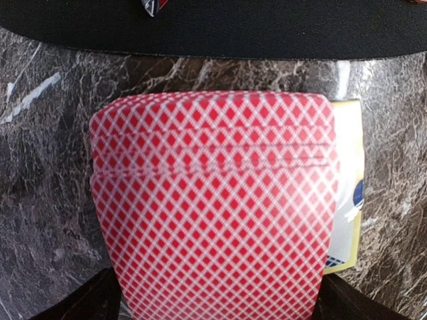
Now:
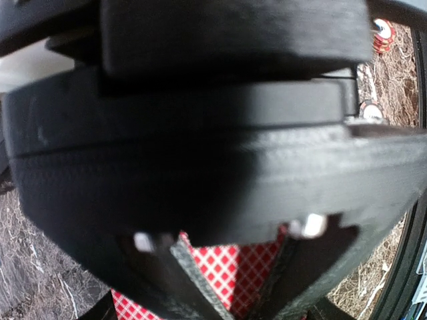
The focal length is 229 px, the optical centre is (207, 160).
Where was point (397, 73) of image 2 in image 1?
out of view
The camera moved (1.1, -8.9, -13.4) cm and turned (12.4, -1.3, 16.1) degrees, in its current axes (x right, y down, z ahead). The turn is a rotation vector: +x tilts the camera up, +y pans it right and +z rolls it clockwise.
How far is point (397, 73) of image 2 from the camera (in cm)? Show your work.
In image 1: out of view, so can't triangulate
Depth by eye ≈ 19.6 cm
